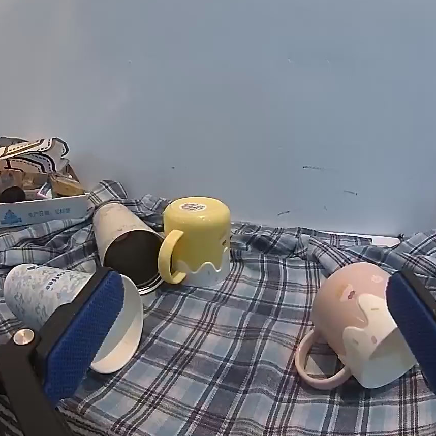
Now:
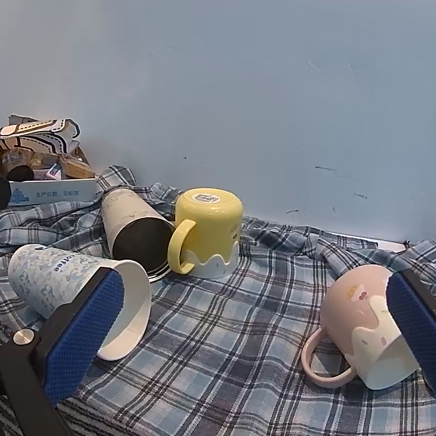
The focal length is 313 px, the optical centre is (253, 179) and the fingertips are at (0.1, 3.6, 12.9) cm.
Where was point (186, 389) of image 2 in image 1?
[181, 398]
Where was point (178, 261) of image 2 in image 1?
[168, 272]
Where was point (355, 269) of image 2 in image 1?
[346, 267]
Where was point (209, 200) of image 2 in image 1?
[196, 209]
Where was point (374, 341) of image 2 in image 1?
[365, 340]
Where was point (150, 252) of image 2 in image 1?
[140, 264]
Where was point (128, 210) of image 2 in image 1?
[117, 224]
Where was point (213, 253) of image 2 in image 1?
[204, 261]
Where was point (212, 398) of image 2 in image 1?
[207, 405]
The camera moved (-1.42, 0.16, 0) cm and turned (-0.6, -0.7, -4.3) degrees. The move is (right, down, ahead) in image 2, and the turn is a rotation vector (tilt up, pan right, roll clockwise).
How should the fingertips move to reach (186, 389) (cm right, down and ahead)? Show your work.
Match in image 1: (181, 398)
Lens distortion: too large to triangulate
Depth by eye ≈ 19.6 cm
Right of the camera ≈ -5.1 cm
Down from the camera ≈ 16.1 cm
From the fingertips = (right, down, depth) − fingertips = (-5.1, 16.1, 19.6) − (0.1, 3.6, 12.9) = (-5.2, 12.5, 6.7) cm
Between the fingers? no
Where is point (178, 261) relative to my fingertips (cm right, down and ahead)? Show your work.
Match in image 1: (168, 272)
Lens distortion: too large to triangulate
Depth by eye ≈ 32.3 cm
Right of the camera ≈ -8.1 cm
Down from the camera ≈ 8.8 cm
From the fingertips = (right, down, depth) − fingertips = (-8.1, 8.8, 32.3) − (0.1, 3.6, 12.9) = (-8.2, 5.2, 19.4) cm
Between the fingers? no
